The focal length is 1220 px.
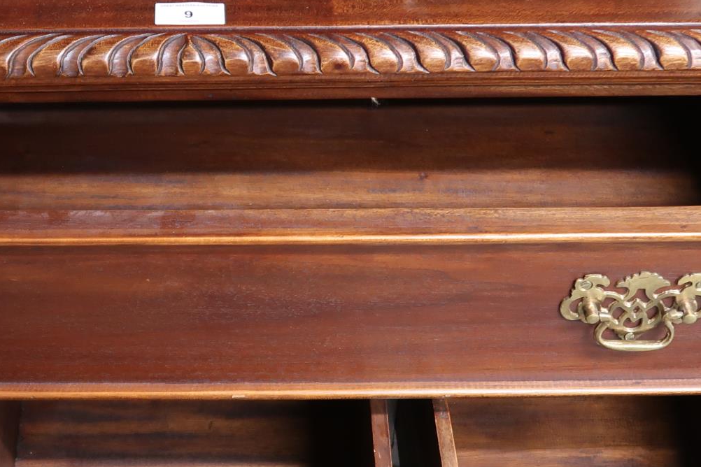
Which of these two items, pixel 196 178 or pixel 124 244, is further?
pixel 196 178

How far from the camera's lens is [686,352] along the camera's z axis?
84 cm

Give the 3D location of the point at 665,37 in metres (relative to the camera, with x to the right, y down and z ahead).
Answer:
(0.18, -0.11, 0.72)

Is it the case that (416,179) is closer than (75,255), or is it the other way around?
(75,255)

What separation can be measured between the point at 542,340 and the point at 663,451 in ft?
0.99

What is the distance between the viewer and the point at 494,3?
0.74 metres

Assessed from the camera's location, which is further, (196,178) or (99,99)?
(196,178)

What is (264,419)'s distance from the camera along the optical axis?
3.54 feet

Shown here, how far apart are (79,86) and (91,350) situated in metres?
0.19

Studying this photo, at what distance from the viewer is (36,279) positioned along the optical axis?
734 millimetres

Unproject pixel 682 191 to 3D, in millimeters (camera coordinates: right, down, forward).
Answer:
(240, -31, 941)

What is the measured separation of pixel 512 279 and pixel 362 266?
0.31ft

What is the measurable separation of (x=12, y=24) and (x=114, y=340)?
0.22 meters

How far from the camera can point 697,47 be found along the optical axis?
722 millimetres

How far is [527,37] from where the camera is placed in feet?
2.35

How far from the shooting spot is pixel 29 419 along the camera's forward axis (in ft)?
3.44

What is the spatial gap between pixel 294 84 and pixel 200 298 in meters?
0.15

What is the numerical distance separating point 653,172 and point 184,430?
442 mm

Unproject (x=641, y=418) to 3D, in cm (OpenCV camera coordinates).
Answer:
(24, 16, 108)

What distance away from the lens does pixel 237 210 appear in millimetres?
746

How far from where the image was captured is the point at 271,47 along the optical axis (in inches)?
27.2
